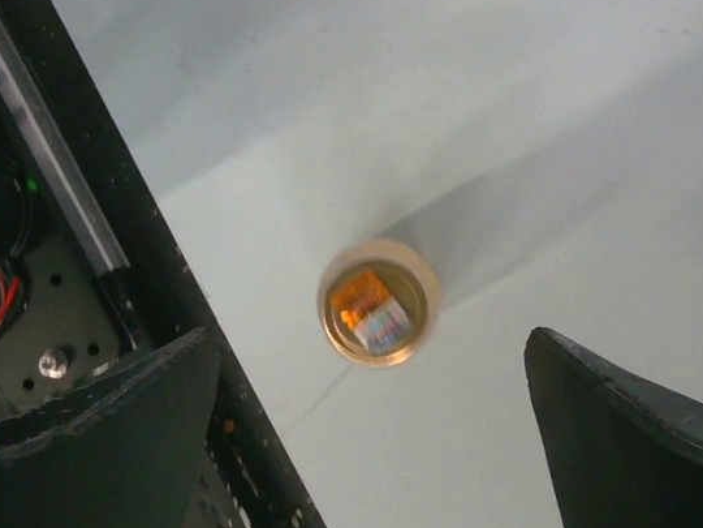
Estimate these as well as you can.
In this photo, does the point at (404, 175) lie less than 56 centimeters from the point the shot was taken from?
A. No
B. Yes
B
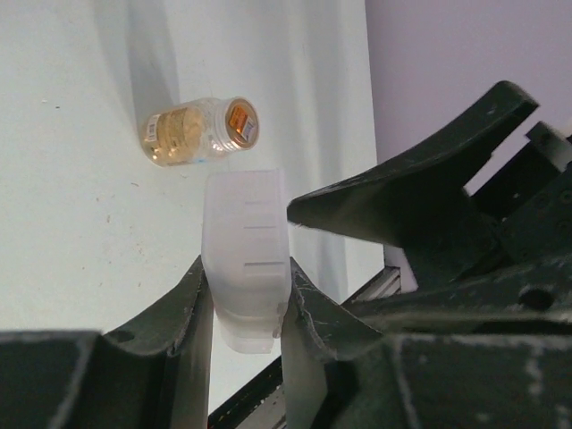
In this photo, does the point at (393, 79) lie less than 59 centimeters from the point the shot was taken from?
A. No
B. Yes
A
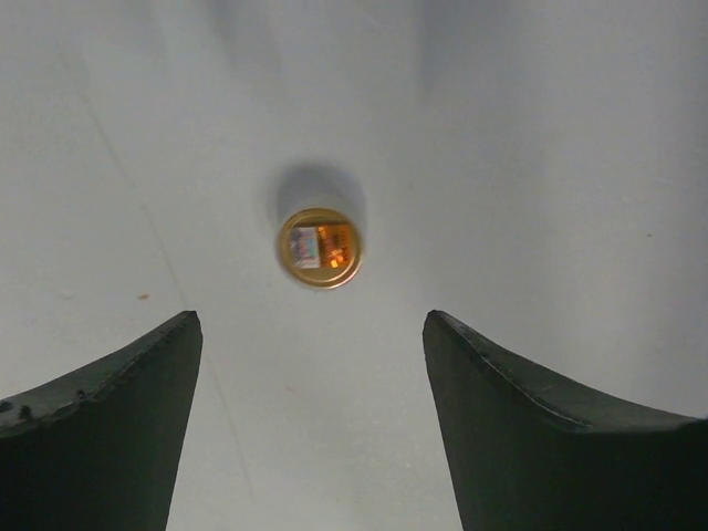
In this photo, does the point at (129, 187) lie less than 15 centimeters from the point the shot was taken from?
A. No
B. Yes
A
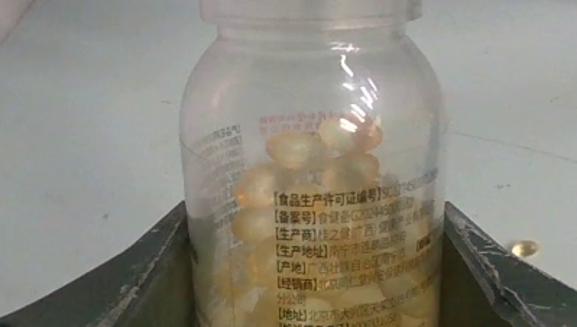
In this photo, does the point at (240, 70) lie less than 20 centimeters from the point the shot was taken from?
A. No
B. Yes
B
